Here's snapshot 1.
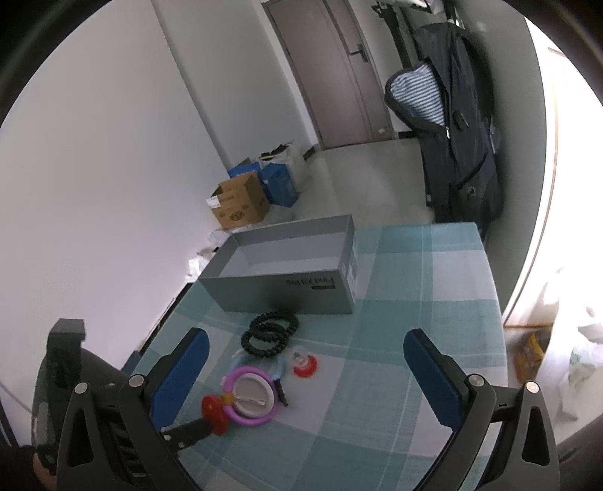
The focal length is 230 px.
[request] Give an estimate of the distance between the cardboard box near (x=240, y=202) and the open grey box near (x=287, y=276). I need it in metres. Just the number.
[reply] 1.01
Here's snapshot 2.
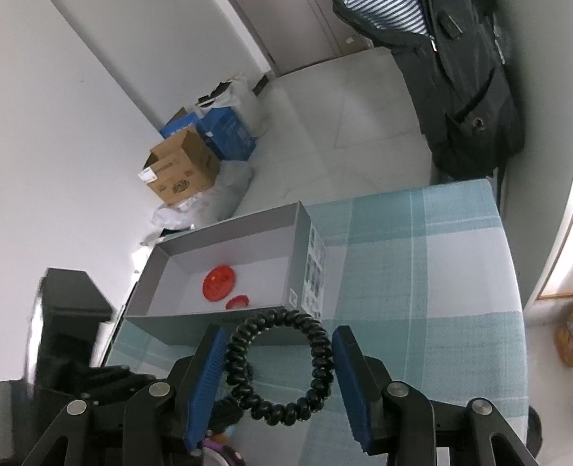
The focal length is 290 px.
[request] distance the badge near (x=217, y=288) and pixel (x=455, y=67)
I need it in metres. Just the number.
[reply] 0.40
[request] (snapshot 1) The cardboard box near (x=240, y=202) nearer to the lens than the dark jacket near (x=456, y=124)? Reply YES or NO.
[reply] NO
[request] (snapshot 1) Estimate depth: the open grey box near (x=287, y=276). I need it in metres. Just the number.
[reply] 0.22
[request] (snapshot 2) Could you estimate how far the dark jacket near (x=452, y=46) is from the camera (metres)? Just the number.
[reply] 0.27
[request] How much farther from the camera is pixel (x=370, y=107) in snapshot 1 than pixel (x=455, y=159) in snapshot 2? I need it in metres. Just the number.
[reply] 1.52
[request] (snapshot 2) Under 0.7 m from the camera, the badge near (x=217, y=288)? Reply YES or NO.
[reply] YES
